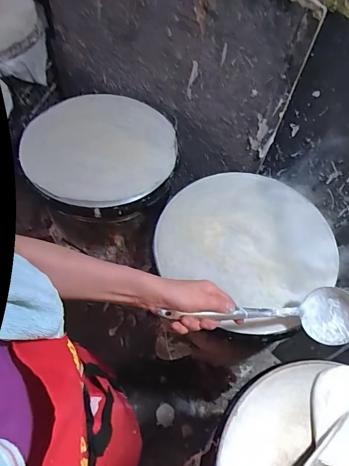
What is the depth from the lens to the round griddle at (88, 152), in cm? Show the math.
Edge pixels: (18, 152), (177, 152)
Physical size across the view ≈ 40.3 cm
Size in pixels = 177 - 18 = 159 px
Focal length ≈ 360 px
Distance from the camera = focal length × physical size / size in pixels = 360 × 40.3 / 159 = 91.2 cm
